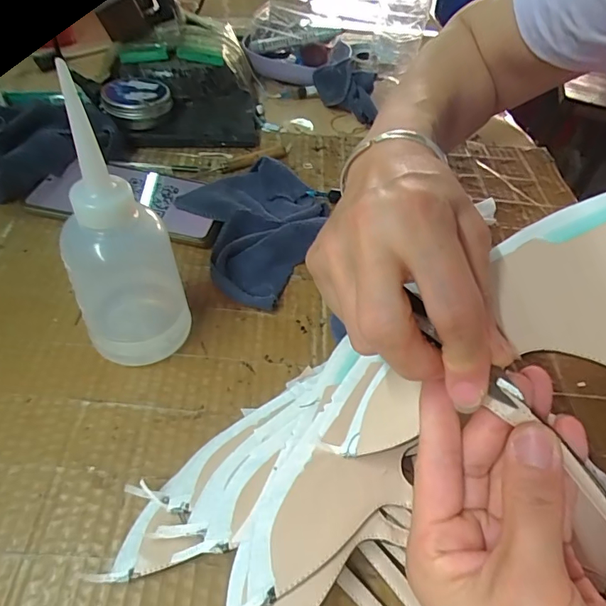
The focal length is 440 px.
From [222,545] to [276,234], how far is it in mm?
218

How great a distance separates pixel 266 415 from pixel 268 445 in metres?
0.03

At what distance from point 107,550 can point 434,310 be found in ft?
0.66

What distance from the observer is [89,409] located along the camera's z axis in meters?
0.27

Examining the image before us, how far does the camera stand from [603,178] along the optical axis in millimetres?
1623

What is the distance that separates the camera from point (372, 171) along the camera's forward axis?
0.677ft

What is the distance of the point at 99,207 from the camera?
0.22 m

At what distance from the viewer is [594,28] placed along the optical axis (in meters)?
0.25

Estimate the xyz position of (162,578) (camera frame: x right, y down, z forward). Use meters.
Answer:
(-0.069, 0.134, 0.216)

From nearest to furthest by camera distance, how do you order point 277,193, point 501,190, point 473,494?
point 473,494
point 277,193
point 501,190

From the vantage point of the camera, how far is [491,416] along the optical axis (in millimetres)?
181

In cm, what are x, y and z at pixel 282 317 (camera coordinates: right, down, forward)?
(-1.5, 1.1, 32.8)

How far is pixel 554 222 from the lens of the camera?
0.22 m

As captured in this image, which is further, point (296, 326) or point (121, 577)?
point (296, 326)

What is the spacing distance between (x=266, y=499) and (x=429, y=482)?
82 millimetres

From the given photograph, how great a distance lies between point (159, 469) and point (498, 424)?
0.18 m

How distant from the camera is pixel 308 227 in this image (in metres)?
0.36

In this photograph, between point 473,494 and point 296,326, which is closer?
point 473,494

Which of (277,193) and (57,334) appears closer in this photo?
(57,334)

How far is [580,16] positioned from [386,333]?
0.23 metres

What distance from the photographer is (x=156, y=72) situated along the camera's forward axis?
1.562ft

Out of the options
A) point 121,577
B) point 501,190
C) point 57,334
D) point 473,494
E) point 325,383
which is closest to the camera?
point 473,494

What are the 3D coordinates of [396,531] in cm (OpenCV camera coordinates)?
(4.6, 11.1, 21.5)
